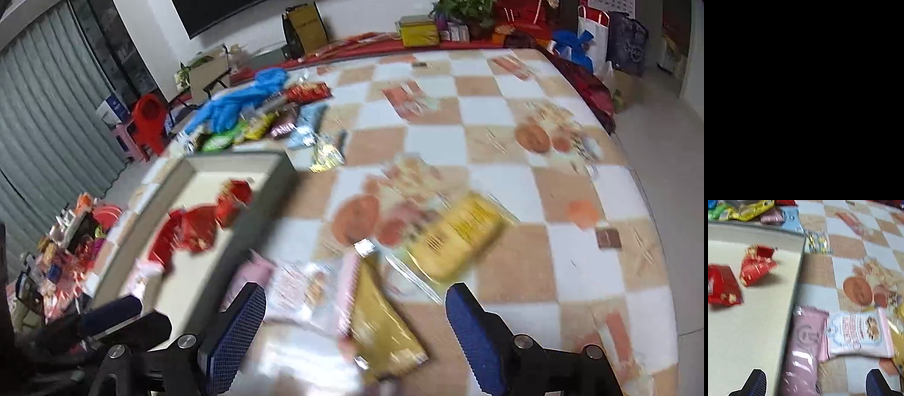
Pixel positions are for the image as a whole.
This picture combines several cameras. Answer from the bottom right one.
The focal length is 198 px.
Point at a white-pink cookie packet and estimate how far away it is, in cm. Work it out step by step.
Position in the image: (858, 332)
Edges: (853, 312), (856, 354)
Apparent size = sqrt((856 - 853)^2 + (354 - 312)^2) = 42 px
True size ≈ 4.3 cm
Distance from the camera = focal length * true size / apparent size = 198 * 4.3 / 42 = 20.3 cm
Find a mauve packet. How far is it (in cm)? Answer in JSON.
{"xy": [804, 354], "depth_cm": 17.4}
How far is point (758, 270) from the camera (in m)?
0.203
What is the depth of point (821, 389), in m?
0.175
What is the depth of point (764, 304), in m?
0.206
